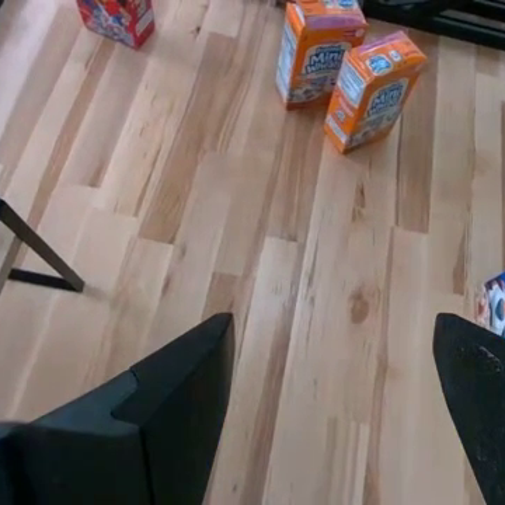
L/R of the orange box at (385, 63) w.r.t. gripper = Right
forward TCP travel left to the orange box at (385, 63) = 36.7 cm
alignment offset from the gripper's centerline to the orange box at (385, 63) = Right: 7.0 cm; up: 8.0 cm
